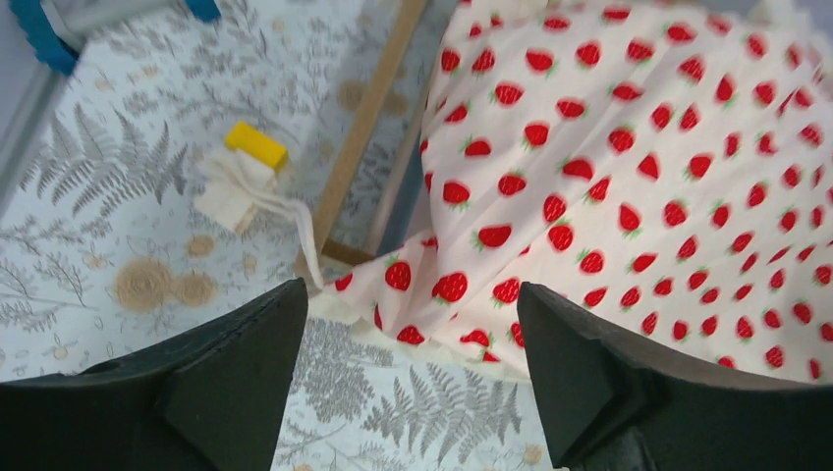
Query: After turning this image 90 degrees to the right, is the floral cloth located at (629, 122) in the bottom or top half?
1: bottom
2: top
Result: 1
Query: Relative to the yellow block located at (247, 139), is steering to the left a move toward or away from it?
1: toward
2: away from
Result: 1
